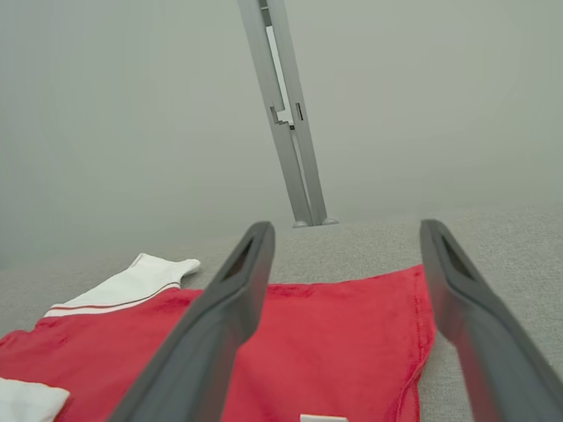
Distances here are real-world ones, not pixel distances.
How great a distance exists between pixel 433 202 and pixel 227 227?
47.6 centimetres

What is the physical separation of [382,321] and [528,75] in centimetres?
58.4

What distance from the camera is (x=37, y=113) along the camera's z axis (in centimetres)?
90.4

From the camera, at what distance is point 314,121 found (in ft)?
2.459

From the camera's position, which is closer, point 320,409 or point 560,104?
point 320,409

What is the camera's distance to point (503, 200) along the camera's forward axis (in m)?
0.713

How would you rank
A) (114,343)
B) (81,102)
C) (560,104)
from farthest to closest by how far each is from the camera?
(81,102)
(560,104)
(114,343)

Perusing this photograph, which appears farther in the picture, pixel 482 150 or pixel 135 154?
pixel 135 154

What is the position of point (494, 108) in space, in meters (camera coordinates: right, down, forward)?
(0.402, -0.195, 0.648)

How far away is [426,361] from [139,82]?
0.775 m

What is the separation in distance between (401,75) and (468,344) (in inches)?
27.01

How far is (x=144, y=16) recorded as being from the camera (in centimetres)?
74.8

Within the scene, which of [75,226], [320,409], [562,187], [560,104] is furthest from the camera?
[75,226]

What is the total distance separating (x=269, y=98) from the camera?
75.3 centimetres

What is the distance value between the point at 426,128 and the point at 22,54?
0.867m

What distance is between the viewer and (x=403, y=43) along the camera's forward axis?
643 mm

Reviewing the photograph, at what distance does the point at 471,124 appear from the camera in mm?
670

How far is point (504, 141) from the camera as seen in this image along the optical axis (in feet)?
2.190

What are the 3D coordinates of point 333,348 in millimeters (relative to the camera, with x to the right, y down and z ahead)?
(42, 110, 295)

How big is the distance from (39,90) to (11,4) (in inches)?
6.81

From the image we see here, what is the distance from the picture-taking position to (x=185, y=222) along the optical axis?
93.6 centimetres

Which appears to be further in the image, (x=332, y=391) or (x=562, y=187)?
(x=562, y=187)

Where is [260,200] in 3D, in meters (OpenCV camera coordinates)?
(-0.046, -0.025, 0.858)
